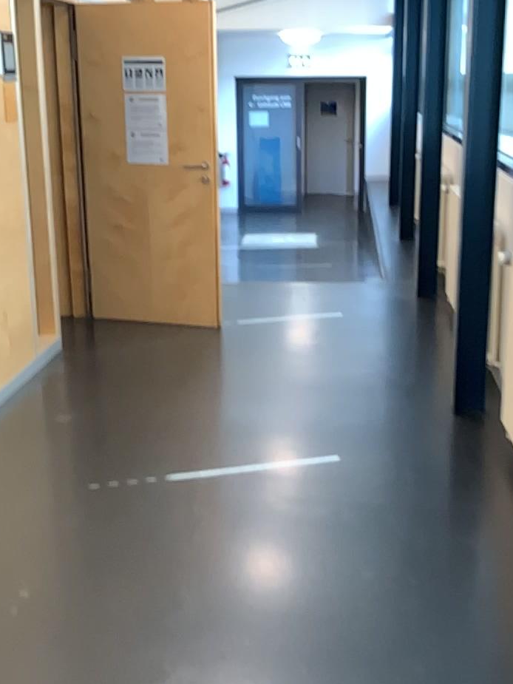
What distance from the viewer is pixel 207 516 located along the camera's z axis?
14.3 ft

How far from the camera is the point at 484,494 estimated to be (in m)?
4.61

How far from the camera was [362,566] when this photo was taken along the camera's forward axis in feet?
12.9

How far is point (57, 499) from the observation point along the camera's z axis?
4.58 meters

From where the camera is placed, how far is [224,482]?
15.4 ft

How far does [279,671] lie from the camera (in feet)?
10.6

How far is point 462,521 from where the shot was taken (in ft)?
14.2
